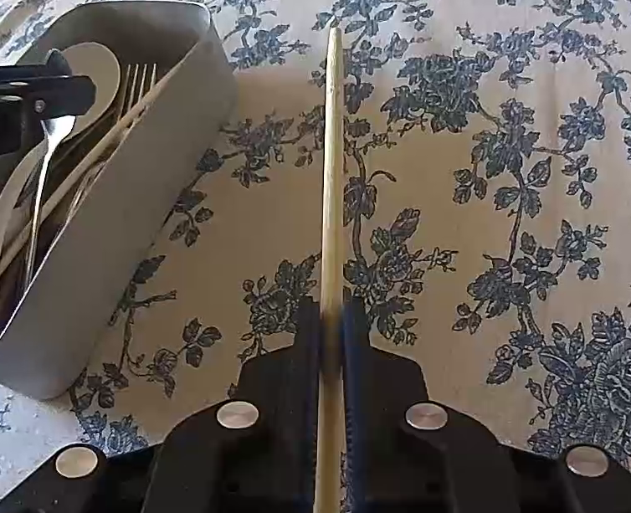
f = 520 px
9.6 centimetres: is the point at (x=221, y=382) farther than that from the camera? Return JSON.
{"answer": true}
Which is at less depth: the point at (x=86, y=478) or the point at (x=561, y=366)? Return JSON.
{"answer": "point at (x=86, y=478)"}
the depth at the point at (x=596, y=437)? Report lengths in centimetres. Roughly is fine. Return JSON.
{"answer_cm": 16}
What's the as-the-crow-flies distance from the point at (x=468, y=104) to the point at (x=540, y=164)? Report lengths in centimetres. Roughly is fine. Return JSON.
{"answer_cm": 5}
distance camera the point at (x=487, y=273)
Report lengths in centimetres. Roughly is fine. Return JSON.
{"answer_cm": 20}
